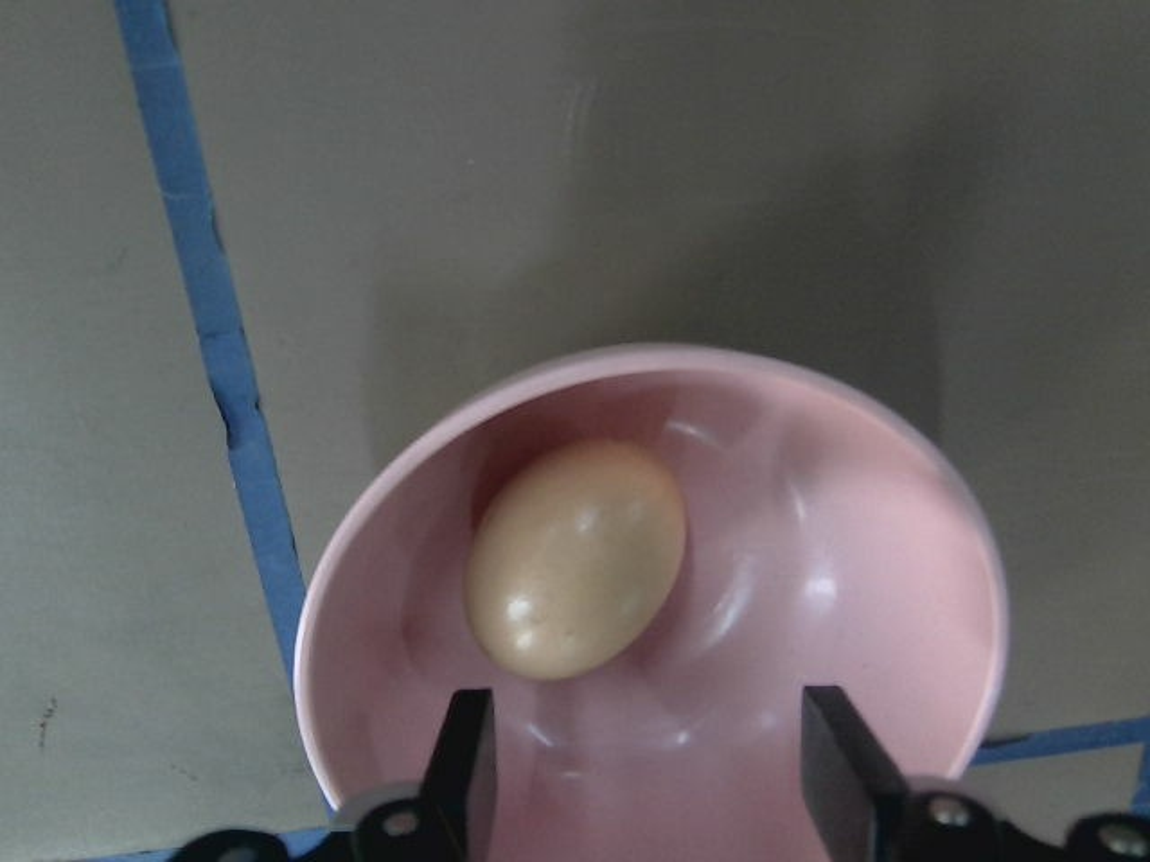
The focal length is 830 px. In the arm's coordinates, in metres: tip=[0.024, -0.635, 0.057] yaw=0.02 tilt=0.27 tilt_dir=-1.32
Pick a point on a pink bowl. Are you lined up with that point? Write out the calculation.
Pink bowl: pixel (845, 566)
Going straight down, the gripper lands at: (629, 656)
Error right in the image ≈ 0.049 m
Error up in the image ≈ 0.016 m
Image right, in the arm's axes = (cos(yaw), sin(yaw)) = (cos(0.02), sin(0.02)) = (1.000, 0.020)
Image up, in the arm's axes = (-sin(yaw), cos(yaw)) = (-0.020, 1.000)
Move = error right × image right + error up × image up = 0.049 × (1.000, 0.020) + 0.016 × (-0.020, 1.000) = (0.049, 0.017) m
Goal = tip + move = (0.024, -0.635) + (0.049, 0.017) = (0.073, -0.618) m
Length of the move = √(0.049² + 0.017²) = 0.052 m
Lined up (within 0.02 m)? 0.052 ≥ 0.02, so no
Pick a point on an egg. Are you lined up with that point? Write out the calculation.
Egg: pixel (581, 539)
Going straight down, the gripper lands at: (629, 656)
Error right in the image ≈ -0.010 m
Error up in the image ≈ 0.029 m
Image right, in the arm's axes = (cos(yaw), sin(yaw)) = (cos(0.02), sin(0.02)) = (1.000, 0.020)
Image up, in the arm's axes = (-sin(yaw), cos(yaw)) = (-0.020, 1.000)
Move = error right × image right + error up × image up = -0.010 × (1.000, 0.020) + 0.029 × (-0.020, 1.000) = (-0.011, 0.029) m
Goal = tip + move = (0.024, -0.635) + (-0.011, 0.029) = (0.013, -0.606) m
Length of the move = √((-0.011)² + 0.029²) = 0.031 m
Lined up (within 0.02 m)? 0.031 ≥ 0.02, so no
